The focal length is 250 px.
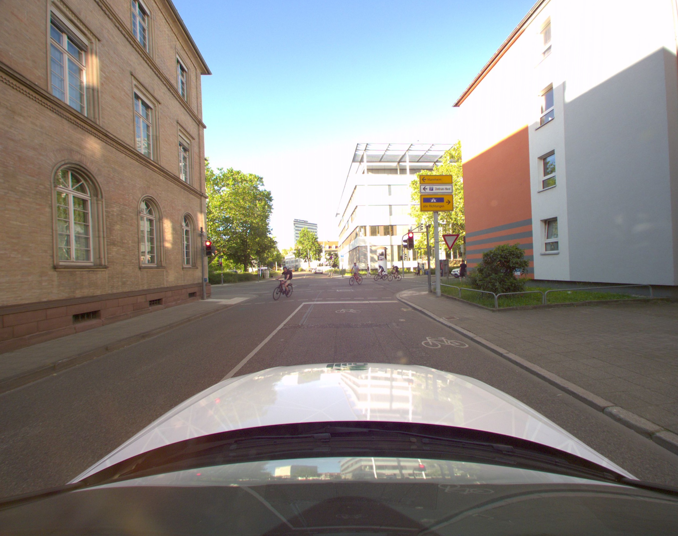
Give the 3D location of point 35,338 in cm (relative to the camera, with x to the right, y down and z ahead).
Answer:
(-698, 160, 573)

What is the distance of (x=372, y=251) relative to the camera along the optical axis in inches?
1868

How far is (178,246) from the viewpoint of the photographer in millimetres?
12086

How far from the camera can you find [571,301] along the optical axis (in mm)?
7568

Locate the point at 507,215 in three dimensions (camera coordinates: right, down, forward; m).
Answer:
(8.60, -2.66, 13.31)

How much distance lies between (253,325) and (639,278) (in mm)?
11978

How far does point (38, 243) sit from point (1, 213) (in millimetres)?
863

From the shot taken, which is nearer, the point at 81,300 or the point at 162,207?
the point at 81,300

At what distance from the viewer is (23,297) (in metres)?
5.64

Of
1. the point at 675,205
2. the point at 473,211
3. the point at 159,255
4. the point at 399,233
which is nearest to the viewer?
the point at 675,205

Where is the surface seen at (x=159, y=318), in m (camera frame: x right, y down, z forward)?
(-6.34, 1.76, 8.74)

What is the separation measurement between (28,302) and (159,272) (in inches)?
191

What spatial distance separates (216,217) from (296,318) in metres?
26.8

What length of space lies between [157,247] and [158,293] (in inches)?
77.3

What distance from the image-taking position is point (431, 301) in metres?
10.5

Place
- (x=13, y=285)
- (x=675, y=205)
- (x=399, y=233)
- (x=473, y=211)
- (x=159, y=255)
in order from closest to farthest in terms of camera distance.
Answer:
1. (x=13, y=285)
2. (x=675, y=205)
3. (x=159, y=255)
4. (x=473, y=211)
5. (x=399, y=233)

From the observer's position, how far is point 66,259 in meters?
6.99

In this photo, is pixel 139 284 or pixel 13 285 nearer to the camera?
pixel 13 285

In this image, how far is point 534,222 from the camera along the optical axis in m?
11.7

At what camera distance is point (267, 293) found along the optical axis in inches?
674

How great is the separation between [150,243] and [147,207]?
147cm

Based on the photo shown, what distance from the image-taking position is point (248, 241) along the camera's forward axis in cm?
3940
